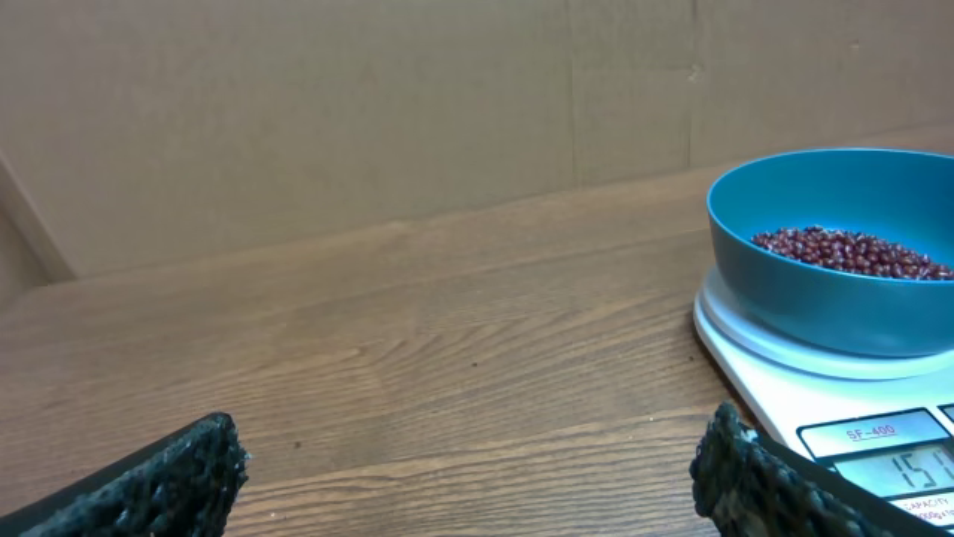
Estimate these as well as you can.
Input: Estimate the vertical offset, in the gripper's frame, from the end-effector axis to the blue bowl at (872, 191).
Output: The gripper should go 0.025m down.
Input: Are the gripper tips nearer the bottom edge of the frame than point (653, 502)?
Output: No.
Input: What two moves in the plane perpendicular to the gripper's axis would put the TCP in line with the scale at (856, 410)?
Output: Go 0.198m right and 0.104m down.
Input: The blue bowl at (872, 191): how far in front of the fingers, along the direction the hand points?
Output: I'd say 0.252m.
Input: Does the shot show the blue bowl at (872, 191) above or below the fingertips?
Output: In the shot, the blue bowl at (872, 191) is above the fingertips.
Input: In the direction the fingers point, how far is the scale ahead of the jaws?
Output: 0.123m ahead.
